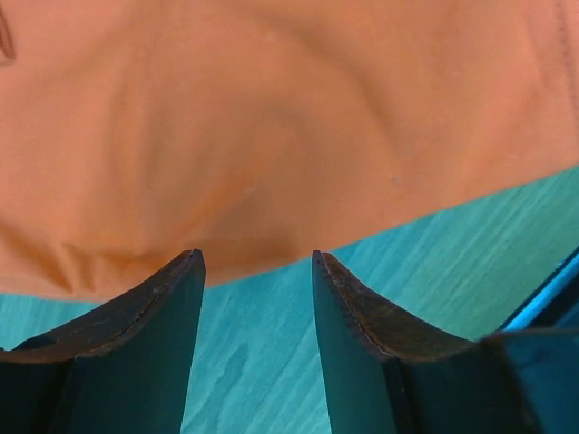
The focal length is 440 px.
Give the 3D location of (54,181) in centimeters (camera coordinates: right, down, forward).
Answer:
(-9.4, -1.4, 17.0)

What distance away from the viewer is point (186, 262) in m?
0.128

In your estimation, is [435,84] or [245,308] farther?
[245,308]

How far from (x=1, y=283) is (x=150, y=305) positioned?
0.129 m

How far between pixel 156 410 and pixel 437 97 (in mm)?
132

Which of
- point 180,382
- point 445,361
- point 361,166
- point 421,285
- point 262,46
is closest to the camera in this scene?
point 445,361

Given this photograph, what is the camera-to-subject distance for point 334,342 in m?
0.100

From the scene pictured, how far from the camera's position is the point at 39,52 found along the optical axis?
0.481ft

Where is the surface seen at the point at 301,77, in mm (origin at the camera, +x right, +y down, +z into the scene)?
(4, -49, 151)

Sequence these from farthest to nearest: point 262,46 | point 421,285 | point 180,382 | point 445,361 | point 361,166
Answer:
point 421,285 → point 361,166 → point 262,46 → point 180,382 → point 445,361

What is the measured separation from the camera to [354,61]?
0.489 feet

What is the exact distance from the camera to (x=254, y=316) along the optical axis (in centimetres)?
20.3

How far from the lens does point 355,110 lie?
15.7cm

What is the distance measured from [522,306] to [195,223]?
150 millimetres

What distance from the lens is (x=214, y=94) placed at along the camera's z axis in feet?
0.505

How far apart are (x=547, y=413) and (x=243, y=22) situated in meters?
0.141

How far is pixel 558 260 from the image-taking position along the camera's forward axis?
0.188 m

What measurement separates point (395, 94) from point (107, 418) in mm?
133

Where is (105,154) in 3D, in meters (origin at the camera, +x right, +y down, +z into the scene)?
(-0.071, -0.024, 0.164)

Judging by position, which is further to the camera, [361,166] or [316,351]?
[316,351]

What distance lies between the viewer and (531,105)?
0.156 m

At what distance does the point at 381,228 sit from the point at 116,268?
11.5 cm

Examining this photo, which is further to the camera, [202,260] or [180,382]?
[202,260]
